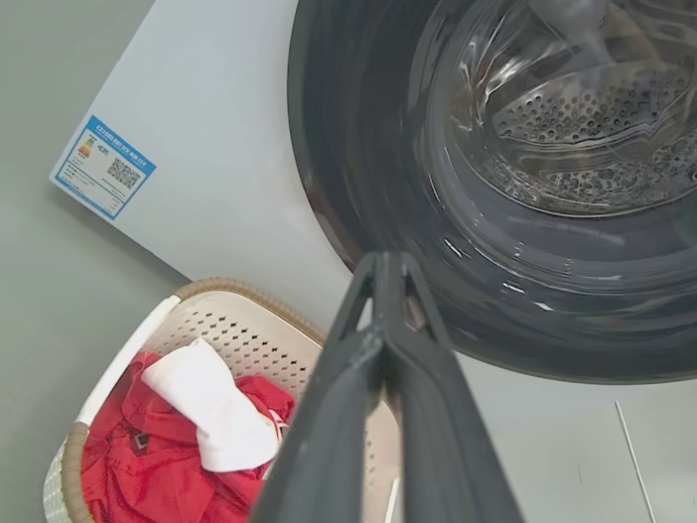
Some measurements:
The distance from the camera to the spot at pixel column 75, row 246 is 56.0 cm.
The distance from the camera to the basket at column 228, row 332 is 49.3 cm.
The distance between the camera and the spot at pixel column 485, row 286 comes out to 45.7 cm.
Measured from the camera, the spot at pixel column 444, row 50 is 35.6 cm away.
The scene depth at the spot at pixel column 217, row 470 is 42.6 cm.
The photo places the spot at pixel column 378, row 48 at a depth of 34.9 cm.
